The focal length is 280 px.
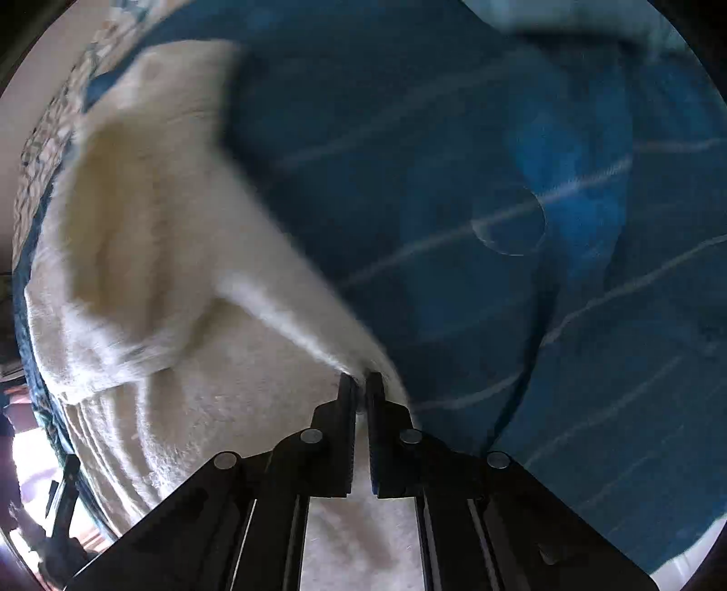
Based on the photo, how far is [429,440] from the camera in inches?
2.75

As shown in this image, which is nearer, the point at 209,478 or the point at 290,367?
the point at 209,478

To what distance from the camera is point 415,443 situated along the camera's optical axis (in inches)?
2.70

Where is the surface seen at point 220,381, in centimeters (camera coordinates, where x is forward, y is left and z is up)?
(10.8, 6.3, -3.3)

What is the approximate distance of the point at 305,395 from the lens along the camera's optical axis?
0.105 metres

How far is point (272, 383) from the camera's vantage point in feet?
0.349

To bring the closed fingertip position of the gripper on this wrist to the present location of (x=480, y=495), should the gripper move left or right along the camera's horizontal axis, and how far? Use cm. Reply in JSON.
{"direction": "right", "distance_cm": 2.6}

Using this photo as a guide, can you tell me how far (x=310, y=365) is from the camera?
0.107 m

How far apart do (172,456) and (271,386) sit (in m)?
0.078

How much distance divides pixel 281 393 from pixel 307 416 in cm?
1.4

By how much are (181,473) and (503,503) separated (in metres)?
0.145

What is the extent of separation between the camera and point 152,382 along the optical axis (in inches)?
4.37

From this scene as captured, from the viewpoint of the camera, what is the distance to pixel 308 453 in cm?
6.6

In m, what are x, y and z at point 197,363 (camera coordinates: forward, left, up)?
(0.110, 0.076, -0.026)

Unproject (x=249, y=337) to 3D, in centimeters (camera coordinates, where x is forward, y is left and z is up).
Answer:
(11.0, 4.8, -1.3)

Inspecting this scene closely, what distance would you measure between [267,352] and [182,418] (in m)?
0.061

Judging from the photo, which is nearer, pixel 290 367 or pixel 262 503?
pixel 262 503

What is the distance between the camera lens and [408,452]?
0.220ft

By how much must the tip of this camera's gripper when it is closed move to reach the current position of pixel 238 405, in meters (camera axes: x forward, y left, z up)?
(-0.024, 0.055, -0.006)

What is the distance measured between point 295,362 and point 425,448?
2.45 inches

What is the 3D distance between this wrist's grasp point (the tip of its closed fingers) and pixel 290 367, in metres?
0.039

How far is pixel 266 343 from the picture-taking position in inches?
4.31
